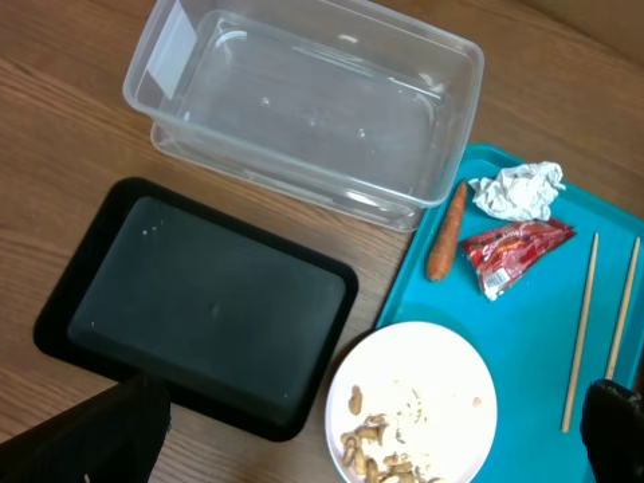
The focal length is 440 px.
Query: Tell me the sideways distance I'd have to cover to line up with the white plate at (412,356).
Result: 4 cm right.
Query: 21 cm forward along the gripper axis — would that still leave it short of the white plate at (412,356)? Yes or no?
Result: Yes
